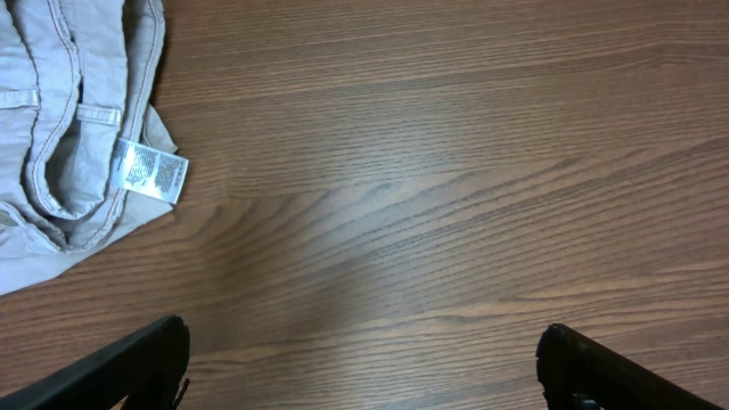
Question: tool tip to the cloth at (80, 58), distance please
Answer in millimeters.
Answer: 305

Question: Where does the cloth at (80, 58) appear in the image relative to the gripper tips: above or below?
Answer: above

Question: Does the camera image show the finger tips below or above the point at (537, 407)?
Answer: above

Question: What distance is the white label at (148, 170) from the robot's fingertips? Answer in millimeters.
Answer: 259

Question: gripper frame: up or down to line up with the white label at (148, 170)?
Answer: down

